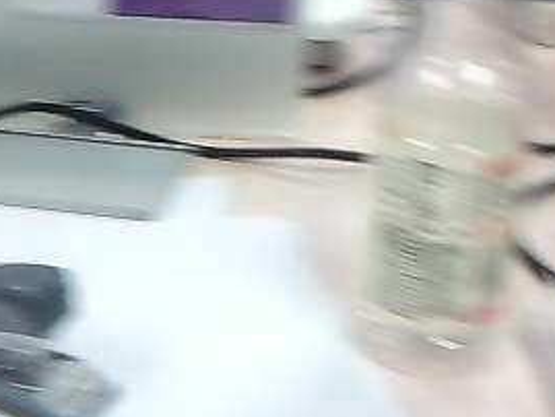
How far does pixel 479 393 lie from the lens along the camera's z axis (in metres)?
0.416

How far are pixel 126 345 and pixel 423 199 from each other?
150 millimetres

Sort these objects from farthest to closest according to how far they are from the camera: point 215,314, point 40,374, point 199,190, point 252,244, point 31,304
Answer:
point 199,190 → point 252,244 → point 215,314 → point 40,374 → point 31,304

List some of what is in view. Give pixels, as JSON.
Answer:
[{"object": "clear bottle", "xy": [452, 145]}]

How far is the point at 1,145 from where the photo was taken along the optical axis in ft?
1.964

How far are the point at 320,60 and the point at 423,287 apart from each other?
1.283ft

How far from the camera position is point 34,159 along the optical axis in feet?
1.912

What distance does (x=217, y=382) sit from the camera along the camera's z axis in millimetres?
411

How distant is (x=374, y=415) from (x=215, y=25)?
0.290m

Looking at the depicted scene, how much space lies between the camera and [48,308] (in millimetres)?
369

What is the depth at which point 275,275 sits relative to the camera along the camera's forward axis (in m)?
0.488

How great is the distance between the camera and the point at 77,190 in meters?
0.549

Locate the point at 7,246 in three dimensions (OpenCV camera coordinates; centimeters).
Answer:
(-14.5, 2.1, 50.0)

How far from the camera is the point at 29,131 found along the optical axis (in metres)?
0.623

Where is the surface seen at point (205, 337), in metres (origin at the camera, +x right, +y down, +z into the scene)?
(-0.033, 0.059, 0.439)

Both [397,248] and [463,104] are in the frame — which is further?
[397,248]

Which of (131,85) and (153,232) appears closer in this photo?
(153,232)

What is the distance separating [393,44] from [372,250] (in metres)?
0.438
